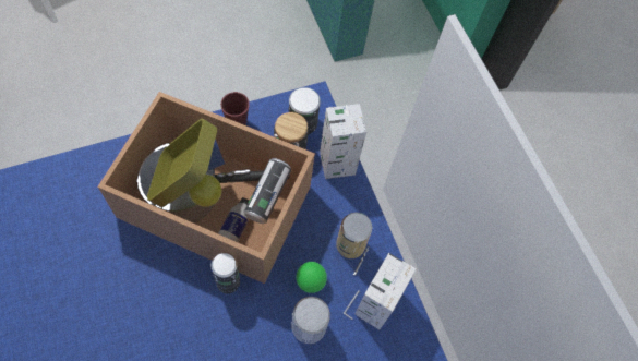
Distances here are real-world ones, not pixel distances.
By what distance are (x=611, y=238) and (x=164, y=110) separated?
1889 mm

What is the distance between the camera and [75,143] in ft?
8.290

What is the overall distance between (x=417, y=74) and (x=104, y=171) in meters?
1.683

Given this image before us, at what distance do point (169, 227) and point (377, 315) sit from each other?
18.49 inches

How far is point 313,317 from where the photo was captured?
1.248m

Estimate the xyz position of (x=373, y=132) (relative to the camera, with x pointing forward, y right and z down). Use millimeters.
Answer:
(2642, 229, -203)

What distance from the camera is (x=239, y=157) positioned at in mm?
1486

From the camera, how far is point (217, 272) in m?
1.249

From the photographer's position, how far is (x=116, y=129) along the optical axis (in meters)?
2.567

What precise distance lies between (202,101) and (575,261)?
5.682 ft

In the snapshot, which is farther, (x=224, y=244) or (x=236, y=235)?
(x=236, y=235)

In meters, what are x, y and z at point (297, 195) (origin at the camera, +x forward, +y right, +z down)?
(1.334, -0.047, 0.033)

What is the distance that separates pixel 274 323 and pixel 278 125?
1.446 feet

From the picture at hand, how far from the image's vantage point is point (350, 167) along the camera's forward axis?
1.468 m

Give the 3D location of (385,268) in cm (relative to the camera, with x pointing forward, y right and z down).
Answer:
(124.3, 13.0, 17.4)

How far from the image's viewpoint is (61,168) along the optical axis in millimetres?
1467

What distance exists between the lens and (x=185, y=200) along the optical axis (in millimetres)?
1447

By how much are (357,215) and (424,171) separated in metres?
0.760

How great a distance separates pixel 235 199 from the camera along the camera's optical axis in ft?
4.792

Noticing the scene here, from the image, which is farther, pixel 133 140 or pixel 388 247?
pixel 388 247
